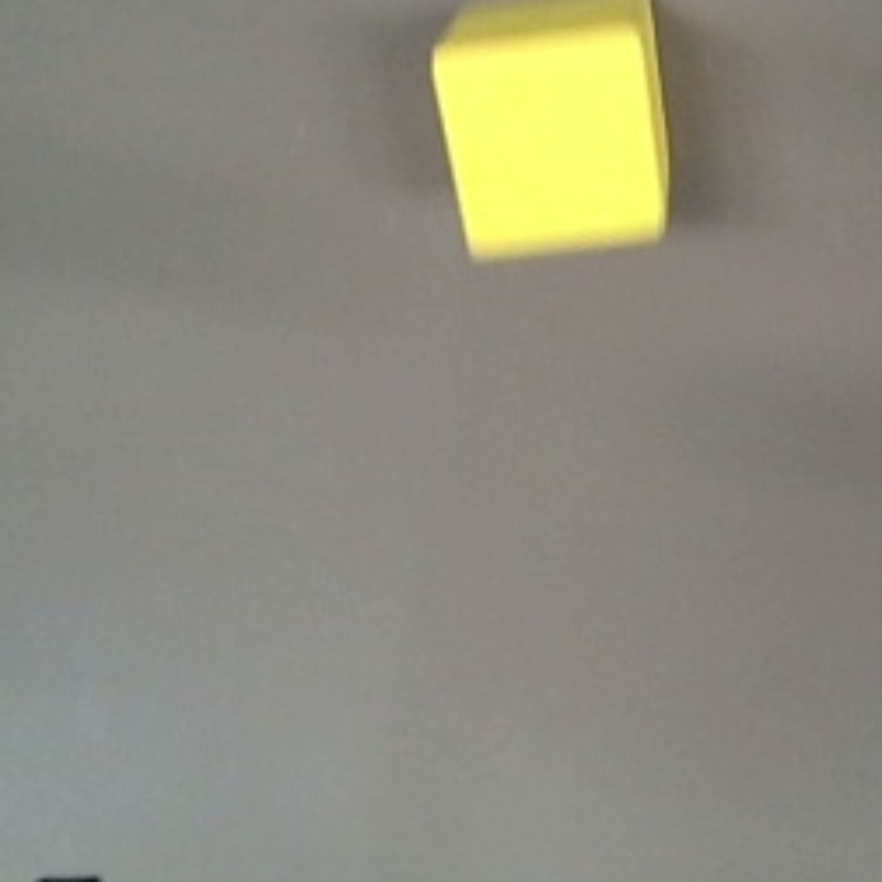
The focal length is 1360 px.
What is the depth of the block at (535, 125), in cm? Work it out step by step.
True size ≈ 5.0 cm
Edges: (447, 135), (663, 111)
Size in the image = sqrt((663 - 447)^2 + (135 - 111)^2) = 217 px
Depth = focal length * true size / size in the image = 1360 * 5.0 / 217 = 31.3 cm
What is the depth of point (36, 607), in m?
0.47
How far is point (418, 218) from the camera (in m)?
0.38
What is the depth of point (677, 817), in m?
0.49
